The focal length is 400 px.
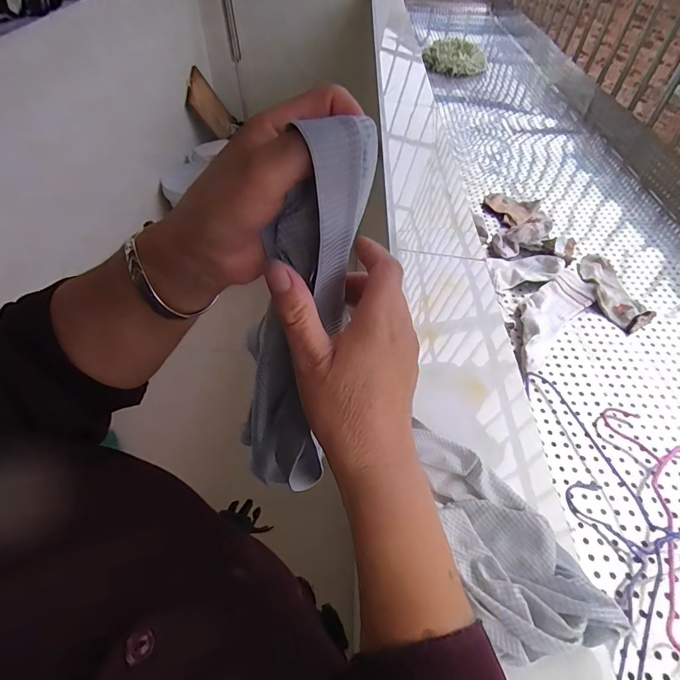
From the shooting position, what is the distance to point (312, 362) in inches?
8.24

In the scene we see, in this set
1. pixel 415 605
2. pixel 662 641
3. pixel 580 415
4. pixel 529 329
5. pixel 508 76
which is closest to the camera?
pixel 415 605

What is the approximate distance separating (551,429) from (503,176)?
27.84 inches

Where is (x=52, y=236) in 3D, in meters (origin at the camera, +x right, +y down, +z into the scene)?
(-0.844, -0.304, 1.178)

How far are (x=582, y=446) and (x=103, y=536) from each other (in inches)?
22.97

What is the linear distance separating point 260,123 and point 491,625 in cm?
35.4

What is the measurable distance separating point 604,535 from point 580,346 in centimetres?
30.9

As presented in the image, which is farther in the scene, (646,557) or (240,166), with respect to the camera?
(646,557)

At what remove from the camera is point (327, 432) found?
208 mm

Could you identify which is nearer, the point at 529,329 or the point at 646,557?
the point at 646,557

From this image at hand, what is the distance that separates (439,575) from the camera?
18.8 cm

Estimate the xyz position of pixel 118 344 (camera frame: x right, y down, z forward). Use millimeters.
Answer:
(-146, 3, 264)

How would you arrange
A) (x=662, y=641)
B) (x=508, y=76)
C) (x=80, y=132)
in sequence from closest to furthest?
(x=662, y=641), (x=80, y=132), (x=508, y=76)

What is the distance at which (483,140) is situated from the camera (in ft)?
3.963

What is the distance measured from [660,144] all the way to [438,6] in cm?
187.8

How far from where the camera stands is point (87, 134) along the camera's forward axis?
3.044ft

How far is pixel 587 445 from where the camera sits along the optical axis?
0.569 metres

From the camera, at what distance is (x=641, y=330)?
0.706m

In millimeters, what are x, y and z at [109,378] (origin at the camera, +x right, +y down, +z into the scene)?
(-165, 27, 286)

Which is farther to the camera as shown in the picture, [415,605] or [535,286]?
[535,286]

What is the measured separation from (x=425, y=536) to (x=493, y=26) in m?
2.727

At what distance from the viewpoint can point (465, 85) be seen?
1579 millimetres

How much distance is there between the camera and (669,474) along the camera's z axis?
0.541 m
